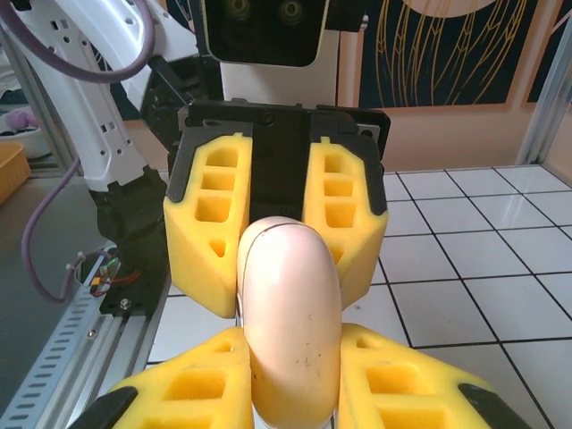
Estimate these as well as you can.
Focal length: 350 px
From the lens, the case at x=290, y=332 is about 7.5 cm away.
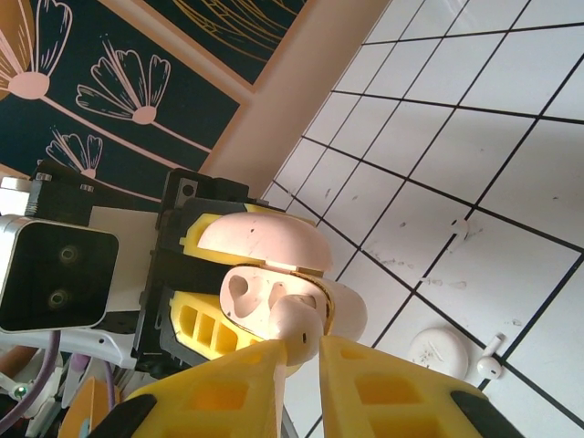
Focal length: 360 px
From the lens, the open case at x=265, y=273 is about 12.2 cm away.
